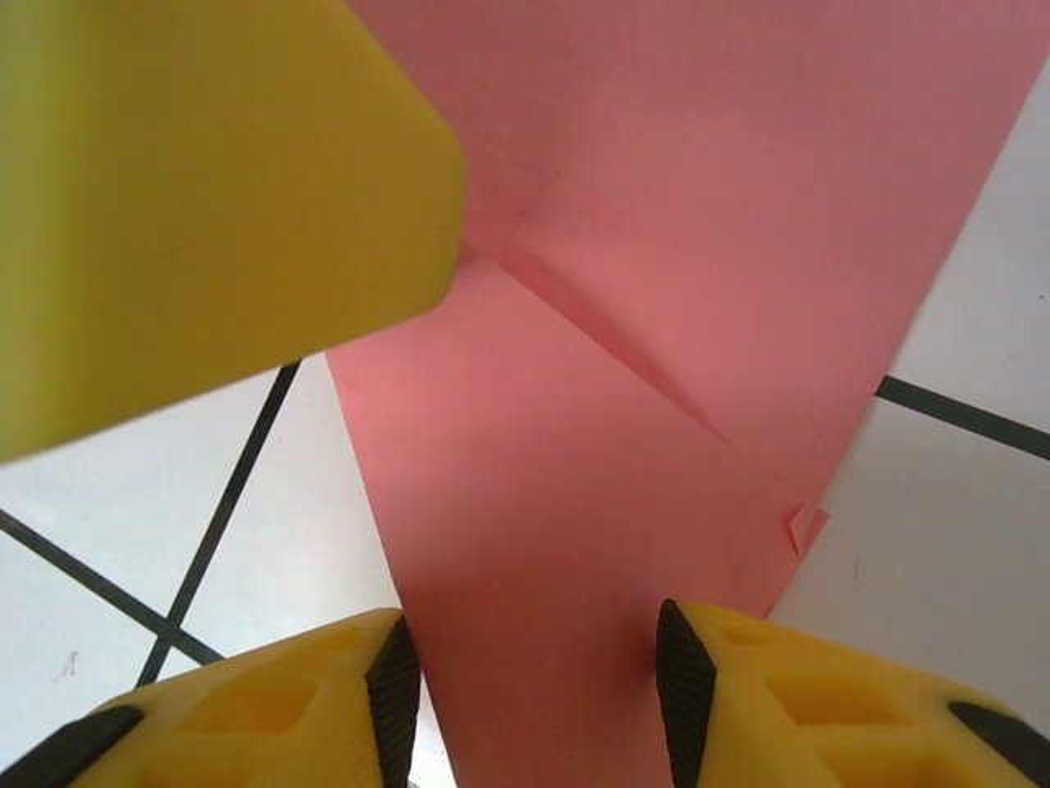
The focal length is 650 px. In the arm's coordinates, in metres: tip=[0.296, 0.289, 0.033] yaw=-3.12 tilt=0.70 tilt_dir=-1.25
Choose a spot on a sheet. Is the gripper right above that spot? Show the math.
Sheet: at (657, 197)
Spot straight below the gripper: (565, 622)
Gap right in the image ≈ 0.021 m
Gap up in the image ≈ 0.077 m
Image right, in the arm's axes = (cos(yaw), sin(yaw)) = (cos(-3.12), sin(-3.12)) = (-1.000, -0.022)
Image up, in the arm's axes = (-sin(yaw), cos(yaw)) = (0.022, -1.000)
Move = gap right · image right + gap up · image up = 0.021 · (-1.000, -0.022) + 0.077 · (0.022, -1.000) = (-0.019, -0.077) m
Goal = tip + move = (0.296, 0.289) + (-0.019, -0.077) = (0.277, 0.212) m
Distance to move = √((-0.019)² + (-0.077)²) = 0.079 m
Lined up (within 0.02 m)? 0.079 ≥ 0.02, so no
